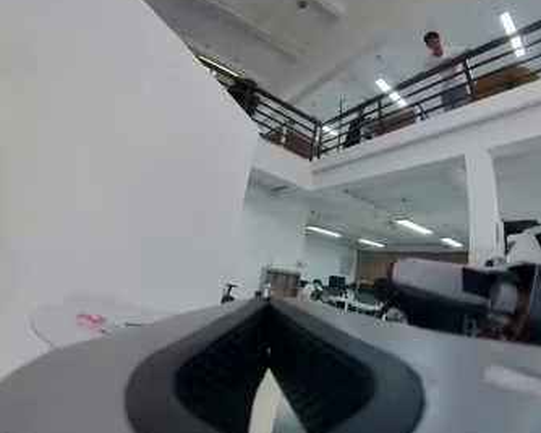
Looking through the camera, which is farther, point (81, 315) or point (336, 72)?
point (336, 72)

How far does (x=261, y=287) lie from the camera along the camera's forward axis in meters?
4.527

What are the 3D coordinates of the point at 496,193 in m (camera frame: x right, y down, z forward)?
(1.926, -0.134, 1.661)

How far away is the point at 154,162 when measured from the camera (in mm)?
1248

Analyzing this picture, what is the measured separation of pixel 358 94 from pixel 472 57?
12.410ft

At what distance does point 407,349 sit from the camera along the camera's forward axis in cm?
6.7

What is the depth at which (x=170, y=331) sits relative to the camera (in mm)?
82

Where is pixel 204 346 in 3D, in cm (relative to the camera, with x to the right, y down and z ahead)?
(-2.1, 4.3, 7.5)

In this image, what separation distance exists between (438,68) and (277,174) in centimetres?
254.2

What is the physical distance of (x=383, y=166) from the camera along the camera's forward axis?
2.742 metres

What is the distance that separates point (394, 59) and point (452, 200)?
3228 mm

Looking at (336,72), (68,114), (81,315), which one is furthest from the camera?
(336,72)

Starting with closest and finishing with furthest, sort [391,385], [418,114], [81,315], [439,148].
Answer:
[391,385], [81,315], [439,148], [418,114]

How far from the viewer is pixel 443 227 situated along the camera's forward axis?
5.254 metres

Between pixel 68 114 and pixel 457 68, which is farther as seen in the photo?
pixel 457 68

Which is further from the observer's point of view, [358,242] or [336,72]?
[358,242]

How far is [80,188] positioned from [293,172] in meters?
2.953

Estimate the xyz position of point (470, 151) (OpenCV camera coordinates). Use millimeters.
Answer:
(1838, -541, 1834)

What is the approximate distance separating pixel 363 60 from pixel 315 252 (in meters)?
4.611

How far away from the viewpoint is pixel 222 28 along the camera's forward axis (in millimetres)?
4428

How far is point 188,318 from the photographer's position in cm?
9.4

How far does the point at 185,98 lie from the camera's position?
53.13 inches

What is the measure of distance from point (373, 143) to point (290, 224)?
260.7cm
